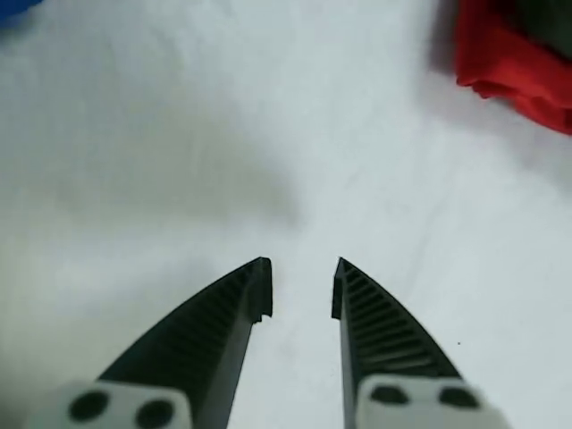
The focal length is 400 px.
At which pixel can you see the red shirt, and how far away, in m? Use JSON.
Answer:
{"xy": [509, 63], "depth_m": 0.118}

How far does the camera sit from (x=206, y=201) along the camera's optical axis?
143mm

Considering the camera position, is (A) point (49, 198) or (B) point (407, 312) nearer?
(B) point (407, 312)

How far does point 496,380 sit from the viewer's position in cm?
16.9

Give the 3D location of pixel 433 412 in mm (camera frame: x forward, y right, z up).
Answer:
(72, 27, -36)

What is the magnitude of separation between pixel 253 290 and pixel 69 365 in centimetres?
8.4

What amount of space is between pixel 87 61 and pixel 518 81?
13.2 cm

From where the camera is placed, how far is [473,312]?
162mm

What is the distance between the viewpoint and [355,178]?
0.146 m

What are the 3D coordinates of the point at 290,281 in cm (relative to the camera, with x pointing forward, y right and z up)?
(15.2, 0.3, -2.7)

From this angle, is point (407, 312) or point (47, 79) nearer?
point (407, 312)

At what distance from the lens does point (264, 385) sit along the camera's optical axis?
0.524ft

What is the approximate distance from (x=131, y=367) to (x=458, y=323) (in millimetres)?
129

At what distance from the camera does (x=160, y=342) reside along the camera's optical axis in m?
0.092

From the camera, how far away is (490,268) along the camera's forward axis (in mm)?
158

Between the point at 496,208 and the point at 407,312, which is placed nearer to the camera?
the point at 407,312

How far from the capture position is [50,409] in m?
0.071

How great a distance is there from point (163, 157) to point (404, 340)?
0.095 m
